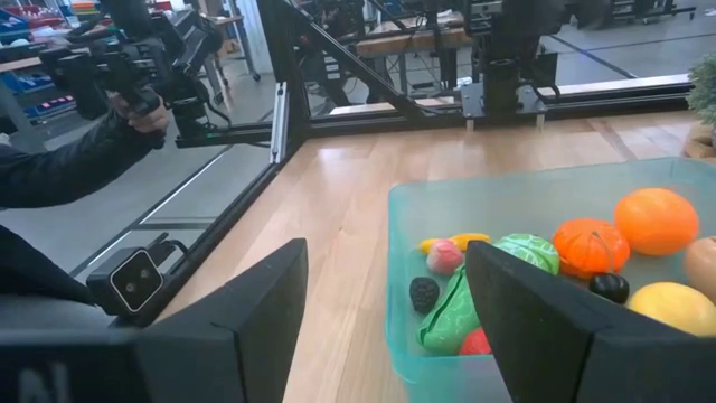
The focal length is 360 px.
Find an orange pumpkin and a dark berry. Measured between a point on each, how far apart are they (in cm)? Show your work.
Orange pumpkin: at (590, 244), depth ≈ 27.2 cm
Dark berry: at (423, 286), depth ≈ 28.1 cm
Gap in the image plane ≈ 12.9 cm
Depth gap = 28.1 − 27.2 = 0.9 cm
Straight-line distance = √(gap in the image plane² + depth gap²) = √(12.9² + 0.9²) = 12.9 cm
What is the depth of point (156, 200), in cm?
264.3
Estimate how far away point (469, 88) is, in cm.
64.5
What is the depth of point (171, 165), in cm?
331.9
